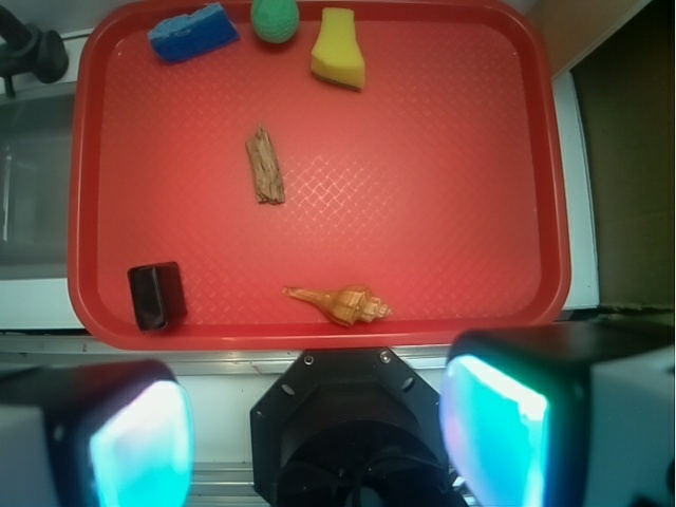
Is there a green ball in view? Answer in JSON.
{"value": true}
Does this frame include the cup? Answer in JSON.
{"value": false}
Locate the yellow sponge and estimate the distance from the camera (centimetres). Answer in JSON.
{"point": [339, 50], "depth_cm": 27}
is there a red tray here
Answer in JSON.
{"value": true}
